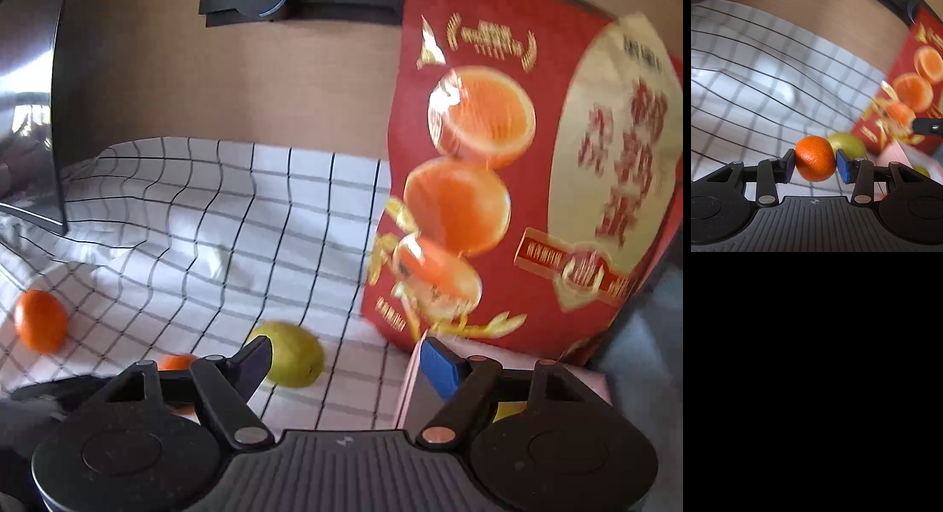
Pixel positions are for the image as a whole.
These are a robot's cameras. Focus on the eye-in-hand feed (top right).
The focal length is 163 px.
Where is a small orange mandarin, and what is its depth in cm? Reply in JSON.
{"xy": [815, 158], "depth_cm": 12.6}
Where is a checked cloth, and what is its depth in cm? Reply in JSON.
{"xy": [727, 91], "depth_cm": 22.8}
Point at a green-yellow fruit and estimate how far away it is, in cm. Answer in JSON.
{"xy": [848, 145], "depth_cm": 23.2}
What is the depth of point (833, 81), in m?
0.351
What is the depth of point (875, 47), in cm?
32.5
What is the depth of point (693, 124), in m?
0.178
